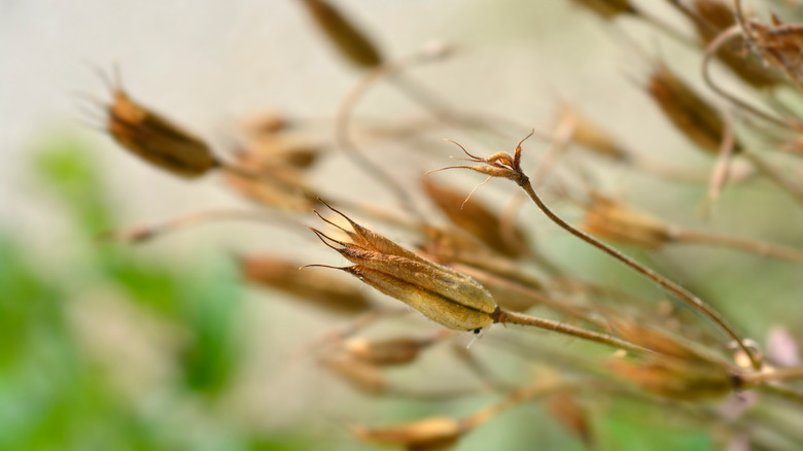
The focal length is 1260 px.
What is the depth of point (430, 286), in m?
0.141
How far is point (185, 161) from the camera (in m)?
0.191
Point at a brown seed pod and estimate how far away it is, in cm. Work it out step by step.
Location: (414, 279)
Edge pixels: (313, 230), (492, 320)
Apparent size = √((492 - 313)² + (320 - 230)²) = 200 px
Actual size ≈ 2.2 cm
Distance from the camera = focal length · actual size / apparent size = 1260 · 2.2 / 200 = 13.9 cm
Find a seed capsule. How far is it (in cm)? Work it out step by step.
Location: (158, 138)
Edge pixels: (108, 108), (209, 170)
Apparent size = √((209 - 108)² + (170 - 108)²) = 119 px
Actual size ≈ 1.8 cm
Distance from the camera = focal length · actual size / apparent size = 1260 · 1.8 / 119 = 19.1 cm
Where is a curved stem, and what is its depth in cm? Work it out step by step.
Location: (644, 273)
Edge pixels: (519, 184), (760, 363)
Apparent size = √((760 - 519)² + (363 - 184)²) = 300 px
Actual size ≈ 3.5 cm
Distance from the camera = focal length · actual size / apparent size = 1260 · 3.5 / 300 = 14.7 cm
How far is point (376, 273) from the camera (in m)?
0.140
